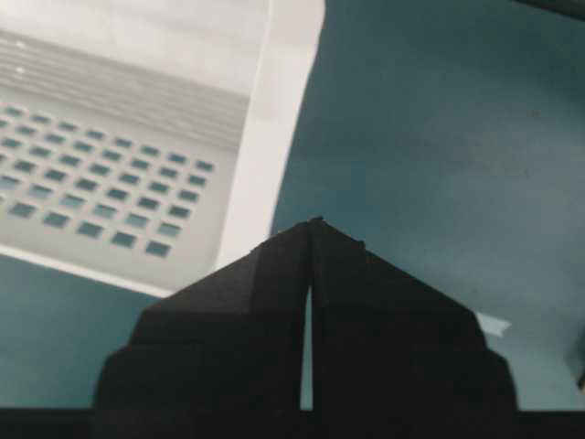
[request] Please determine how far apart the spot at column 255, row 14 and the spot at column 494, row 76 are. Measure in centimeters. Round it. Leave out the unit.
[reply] 12
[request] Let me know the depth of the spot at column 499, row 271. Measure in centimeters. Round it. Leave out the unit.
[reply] 35
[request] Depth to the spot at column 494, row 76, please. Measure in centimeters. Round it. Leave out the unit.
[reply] 30
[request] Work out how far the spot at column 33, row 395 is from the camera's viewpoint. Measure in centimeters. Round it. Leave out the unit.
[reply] 46
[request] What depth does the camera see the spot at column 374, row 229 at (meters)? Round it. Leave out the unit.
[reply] 0.35
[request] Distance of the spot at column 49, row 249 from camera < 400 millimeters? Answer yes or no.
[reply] Yes
